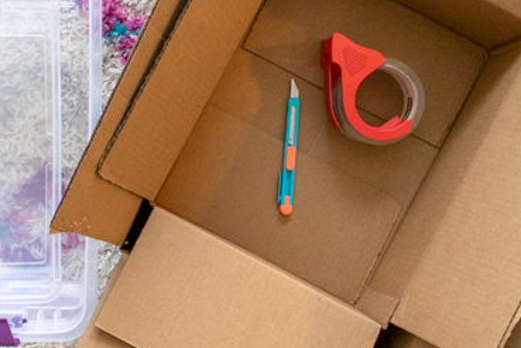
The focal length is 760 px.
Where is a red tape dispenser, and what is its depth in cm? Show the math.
Pixel: (350, 79)
Edges: (322, 43), (408, 133)
Size in the image = √((408 − 322)² + (133 − 43)²) = 124 px
Real size ≈ 12.0 cm
Depth = focal length × real size / size in the image = 760 × 12.0 / 124 = 73.5 cm
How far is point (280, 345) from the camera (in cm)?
66.1
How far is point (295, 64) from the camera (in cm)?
77.4
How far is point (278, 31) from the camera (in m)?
0.773
